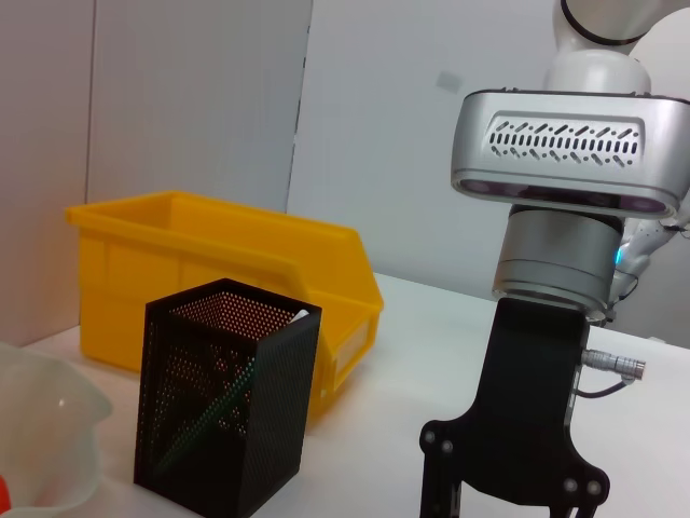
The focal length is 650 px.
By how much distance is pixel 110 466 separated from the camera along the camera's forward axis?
0.395 meters

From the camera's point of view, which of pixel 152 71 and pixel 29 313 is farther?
pixel 152 71

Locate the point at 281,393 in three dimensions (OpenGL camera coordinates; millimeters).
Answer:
(-31, -73, -365)

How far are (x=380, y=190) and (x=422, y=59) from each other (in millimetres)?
178

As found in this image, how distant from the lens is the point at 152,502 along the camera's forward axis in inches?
14.47

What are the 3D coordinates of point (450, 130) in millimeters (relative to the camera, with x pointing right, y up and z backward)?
(147, 172, -858)

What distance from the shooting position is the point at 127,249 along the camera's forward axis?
0.479 metres

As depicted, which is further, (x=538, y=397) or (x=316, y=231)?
(x=316, y=231)

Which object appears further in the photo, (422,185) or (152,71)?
(422,185)

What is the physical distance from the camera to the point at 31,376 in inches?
15.34

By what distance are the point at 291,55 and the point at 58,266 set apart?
444 millimetres

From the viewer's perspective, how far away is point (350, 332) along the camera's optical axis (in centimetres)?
49.6

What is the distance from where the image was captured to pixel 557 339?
0.264m

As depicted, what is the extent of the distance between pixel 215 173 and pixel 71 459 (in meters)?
0.467

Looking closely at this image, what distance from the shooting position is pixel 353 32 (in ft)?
2.849

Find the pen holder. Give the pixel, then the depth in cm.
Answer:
(228,400), 33.9 cm

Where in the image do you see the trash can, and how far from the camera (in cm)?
(217, 260), 45.5 cm

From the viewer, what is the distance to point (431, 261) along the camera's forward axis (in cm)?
90.1

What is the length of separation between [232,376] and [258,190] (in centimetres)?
54.8
